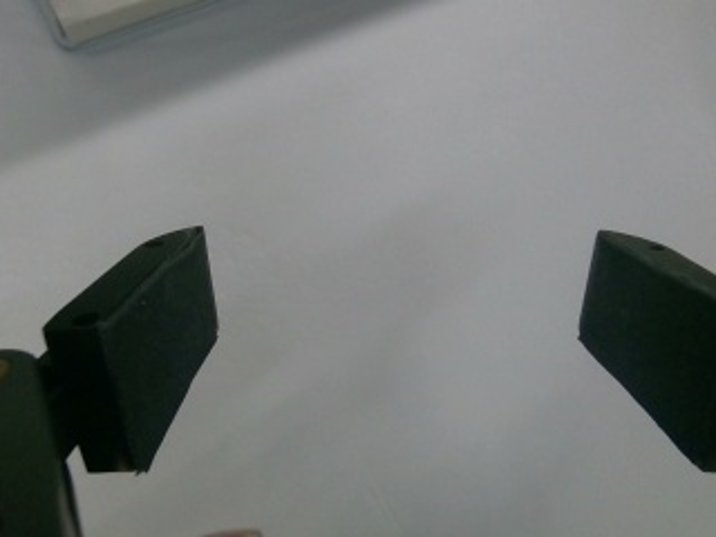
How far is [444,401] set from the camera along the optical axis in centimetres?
17.8

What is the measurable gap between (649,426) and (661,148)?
0.133 meters

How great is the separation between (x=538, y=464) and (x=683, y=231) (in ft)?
0.415

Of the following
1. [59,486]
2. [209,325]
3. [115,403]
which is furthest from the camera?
[209,325]

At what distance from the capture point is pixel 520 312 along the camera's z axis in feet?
0.633

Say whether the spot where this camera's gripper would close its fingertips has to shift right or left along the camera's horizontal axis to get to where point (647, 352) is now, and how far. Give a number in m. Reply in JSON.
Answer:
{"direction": "right", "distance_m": 0.040}

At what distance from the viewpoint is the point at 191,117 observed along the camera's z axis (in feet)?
0.700

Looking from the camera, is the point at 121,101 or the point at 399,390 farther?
the point at 121,101

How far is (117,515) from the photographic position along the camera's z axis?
15.6cm

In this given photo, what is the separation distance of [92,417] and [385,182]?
15.7cm

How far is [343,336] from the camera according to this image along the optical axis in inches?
7.22

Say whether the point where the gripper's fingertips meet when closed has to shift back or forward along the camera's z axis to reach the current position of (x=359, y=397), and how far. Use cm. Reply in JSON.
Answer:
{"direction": "forward", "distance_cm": 6.4}

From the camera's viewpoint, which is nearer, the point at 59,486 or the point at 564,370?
the point at 59,486

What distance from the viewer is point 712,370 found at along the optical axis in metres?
0.073

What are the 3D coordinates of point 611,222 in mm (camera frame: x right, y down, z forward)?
(113, -20, 212)

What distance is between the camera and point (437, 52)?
240mm

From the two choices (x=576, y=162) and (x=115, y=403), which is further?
(x=576, y=162)

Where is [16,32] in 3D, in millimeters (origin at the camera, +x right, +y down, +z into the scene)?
(-155, -107, 221)

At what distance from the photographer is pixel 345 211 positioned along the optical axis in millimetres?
203

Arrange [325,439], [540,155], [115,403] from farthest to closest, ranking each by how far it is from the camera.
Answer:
[540,155], [325,439], [115,403]

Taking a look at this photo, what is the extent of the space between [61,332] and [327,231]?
13.4 centimetres

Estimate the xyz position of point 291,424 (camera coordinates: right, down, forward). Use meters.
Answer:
(-0.023, 0.054, 0.170)

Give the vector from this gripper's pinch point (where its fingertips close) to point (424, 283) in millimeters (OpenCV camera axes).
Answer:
(14, 4, 83)

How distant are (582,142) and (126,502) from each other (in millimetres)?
237

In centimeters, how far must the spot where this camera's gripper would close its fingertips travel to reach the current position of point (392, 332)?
7.7

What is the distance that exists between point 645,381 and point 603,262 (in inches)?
0.95

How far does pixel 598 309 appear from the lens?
99mm
